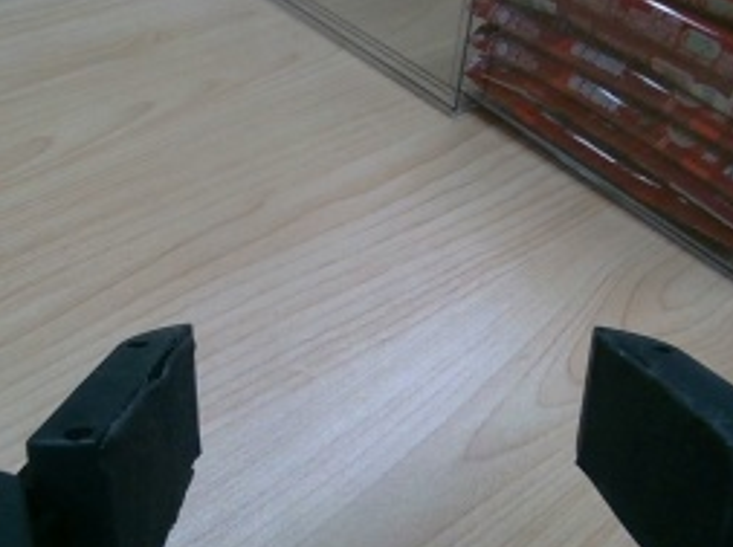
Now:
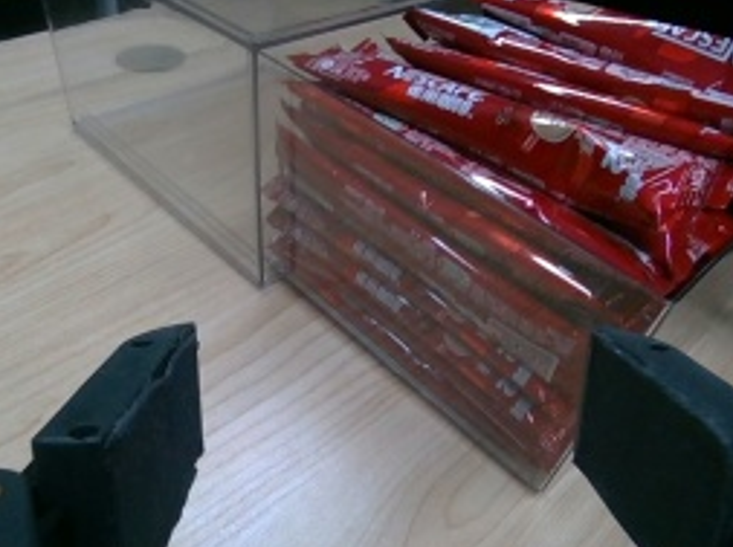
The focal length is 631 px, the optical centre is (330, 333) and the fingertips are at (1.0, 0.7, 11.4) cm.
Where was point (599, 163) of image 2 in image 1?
out of view
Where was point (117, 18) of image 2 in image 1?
out of view
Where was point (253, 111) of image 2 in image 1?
out of view
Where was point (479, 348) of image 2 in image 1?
[711, 133]
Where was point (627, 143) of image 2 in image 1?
out of view
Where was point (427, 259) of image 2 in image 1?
[668, 36]
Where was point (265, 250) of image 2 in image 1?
[462, 76]
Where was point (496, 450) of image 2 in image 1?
[709, 250]
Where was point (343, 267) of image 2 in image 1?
[553, 76]
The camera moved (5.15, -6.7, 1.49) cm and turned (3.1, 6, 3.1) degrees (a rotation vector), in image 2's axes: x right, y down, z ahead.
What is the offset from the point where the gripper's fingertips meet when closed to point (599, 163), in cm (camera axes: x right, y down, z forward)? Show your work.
Same point in image 1: out of view, so can't triangulate
Depth by eye ≈ 17.0 cm
Right of the camera = (x - centre x) × depth / focal length = (599 - 330) × 17.0 / 631 = 7.2 cm
Down from the camera = (y - centre y) × depth / focal length = (163 - 333) × 17.0 / 631 = -4.6 cm
From the fingertips = (right, down, depth) - fingertips = (7.2, -4.6, 17.0) - (1.0, 0.7, 11.4) = (6.2, -5.3, 5.6) cm
If I closed now, would that point be between the fingertips? no
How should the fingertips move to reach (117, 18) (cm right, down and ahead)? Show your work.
Same point in image 1: out of view, so can't triangulate
Depth by eye ≈ 27.2 cm
Right of the camera ≈ -9.3 cm
Down from the camera ≈ -13.7 cm
From the fingertips = (right, down, depth) - fingertips = (-9.3, -13.7, 27.2) - (1.0, 0.7, 11.4) = (-10.3, -14.4, 15.8) cm
If I closed now, would that point be between the fingertips? no
